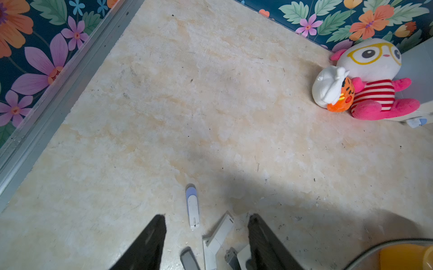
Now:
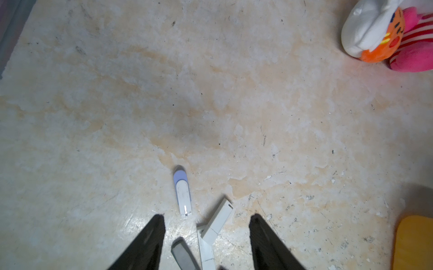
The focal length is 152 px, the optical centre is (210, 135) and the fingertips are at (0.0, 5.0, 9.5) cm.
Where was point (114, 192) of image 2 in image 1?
[138, 202]
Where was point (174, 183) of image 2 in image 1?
[186, 198]
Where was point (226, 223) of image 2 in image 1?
[228, 237]
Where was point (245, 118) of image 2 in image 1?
[242, 149]
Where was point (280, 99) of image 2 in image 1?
[269, 136]
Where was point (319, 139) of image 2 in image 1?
[302, 169]
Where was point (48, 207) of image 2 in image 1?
[85, 212]
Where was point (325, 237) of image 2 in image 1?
[315, 257]
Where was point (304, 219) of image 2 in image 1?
[295, 238]
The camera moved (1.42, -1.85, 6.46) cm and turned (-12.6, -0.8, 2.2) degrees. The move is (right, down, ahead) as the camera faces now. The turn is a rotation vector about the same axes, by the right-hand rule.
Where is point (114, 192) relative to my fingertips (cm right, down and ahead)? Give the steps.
Same point in image 1: (138, 202)
Lens distortion: small
Corrected for the turn = (138, 202) rotated by (12.6, 0.8, -2.2) degrees = (147, 167)
Shift in x = 147 - 114 = 33 px
Pixels from centre = 147 - 210 = -63 px
Depth = (focal length * move right - pixels from centre * move ahead) / shift = (152 * 1.42 - (-63) * 6.46) / 33 = (215.84 - (-406.98)) / 33 = 622.82 / 33 = 18.9 cm
Right of the camera: about -12.0 cm
Down from the camera: about 6.6 cm
From the fingertips = (right, down, depth) - fingertips = (-12.0, 6.6, 18.9) - (0.0, 5.0, 9.5) = (-12.0, 1.6, 9.4) cm
Would closing now pinch that exact spot? no
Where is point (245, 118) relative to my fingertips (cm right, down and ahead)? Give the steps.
Same point in image 1: (242, 149)
Lens distortion: small
Corrected for the turn = (242, 149) rotated by (12.6, 0.8, -2.2) degrees = (244, 114)
Shift in y = 114 - 118 = -4 px, too small to triangulate
Depth by eye: about 23.2 cm
Right of the camera: about 5.3 cm
Down from the camera: about -2.4 cm
From the fingertips = (right, down, depth) - fingertips = (5.3, -2.4, 23.2) - (0.0, 5.0, 9.5) = (5.3, -7.4, 13.7) cm
Would closing now pinch that exact spot? no
